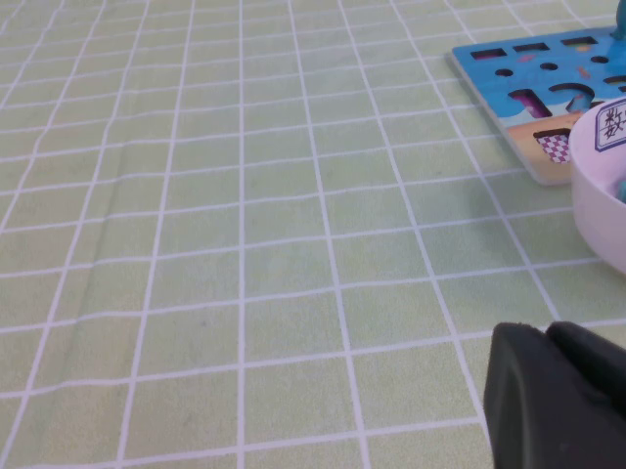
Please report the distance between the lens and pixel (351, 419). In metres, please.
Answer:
Pixel (351, 419) sits about 0.245 m away.
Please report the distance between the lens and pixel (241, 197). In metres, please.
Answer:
Pixel (241, 197) sits about 0.367 m away.
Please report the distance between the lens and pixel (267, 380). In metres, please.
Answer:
Pixel (267, 380) sits about 0.263 m away.
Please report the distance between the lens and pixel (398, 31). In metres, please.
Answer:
Pixel (398, 31) sits about 0.535 m away.
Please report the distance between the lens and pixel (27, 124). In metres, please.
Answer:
Pixel (27, 124) sits about 0.462 m away.
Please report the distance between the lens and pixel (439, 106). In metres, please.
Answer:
Pixel (439, 106) sits about 0.430 m away.
